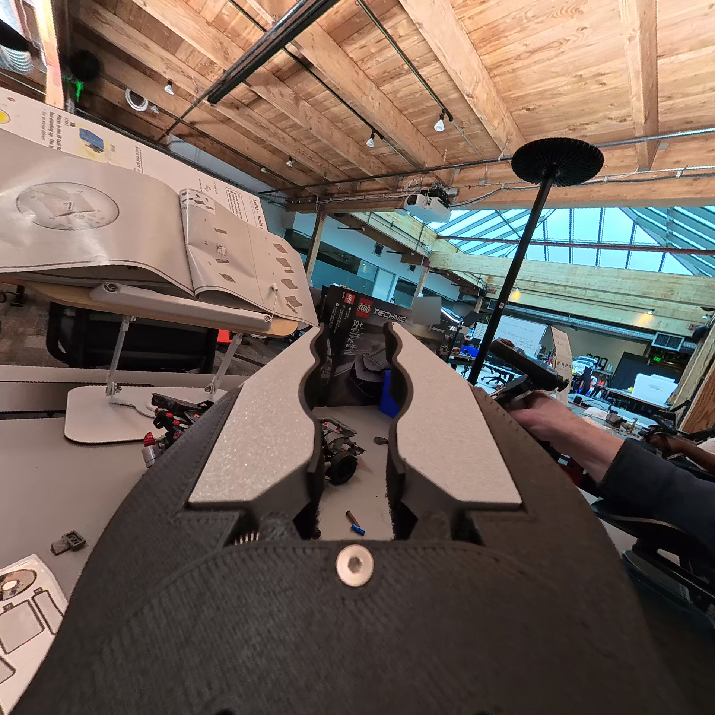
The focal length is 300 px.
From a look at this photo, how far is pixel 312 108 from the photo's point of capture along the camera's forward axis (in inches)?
170.98

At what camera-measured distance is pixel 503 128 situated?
11.140 ft

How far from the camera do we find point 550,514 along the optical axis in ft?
0.198

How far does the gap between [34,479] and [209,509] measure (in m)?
0.354

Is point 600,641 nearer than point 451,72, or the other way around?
point 600,641

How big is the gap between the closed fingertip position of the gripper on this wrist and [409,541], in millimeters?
111

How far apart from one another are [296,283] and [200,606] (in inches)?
22.54

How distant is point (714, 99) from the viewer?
2546mm

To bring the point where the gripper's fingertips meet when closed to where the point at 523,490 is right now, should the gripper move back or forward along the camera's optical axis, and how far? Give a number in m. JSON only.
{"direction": "back", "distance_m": 0.087}

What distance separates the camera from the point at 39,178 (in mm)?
333

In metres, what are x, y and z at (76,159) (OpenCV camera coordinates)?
(-0.346, -0.243, 0.369)

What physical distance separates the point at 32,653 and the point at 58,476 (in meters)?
0.165

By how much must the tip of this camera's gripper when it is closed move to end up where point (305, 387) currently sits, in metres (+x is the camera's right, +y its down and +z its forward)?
(-0.017, 0.025, -0.057)

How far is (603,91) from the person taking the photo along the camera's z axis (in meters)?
2.785

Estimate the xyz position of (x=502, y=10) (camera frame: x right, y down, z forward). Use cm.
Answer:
(115.0, -274.6, 237.2)

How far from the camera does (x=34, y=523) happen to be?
240 millimetres

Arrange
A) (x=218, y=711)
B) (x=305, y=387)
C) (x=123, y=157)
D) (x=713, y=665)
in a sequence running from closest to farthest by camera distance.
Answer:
(x=218, y=711), (x=305, y=387), (x=713, y=665), (x=123, y=157)

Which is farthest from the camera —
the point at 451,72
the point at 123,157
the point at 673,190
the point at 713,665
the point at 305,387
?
the point at 673,190

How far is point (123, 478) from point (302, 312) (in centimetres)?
35.1

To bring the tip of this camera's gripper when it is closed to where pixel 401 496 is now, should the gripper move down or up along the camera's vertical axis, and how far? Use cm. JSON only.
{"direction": "down", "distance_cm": 5.0}

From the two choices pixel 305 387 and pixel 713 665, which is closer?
pixel 305 387

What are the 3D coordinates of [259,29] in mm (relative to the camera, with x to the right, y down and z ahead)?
(-1063, -3539, 3238)

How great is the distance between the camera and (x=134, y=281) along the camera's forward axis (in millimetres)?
352

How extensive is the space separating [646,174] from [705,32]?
1.327 metres

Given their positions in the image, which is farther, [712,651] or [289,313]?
[289,313]

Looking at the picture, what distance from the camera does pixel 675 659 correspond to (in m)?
0.269

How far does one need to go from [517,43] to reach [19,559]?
4.048 metres
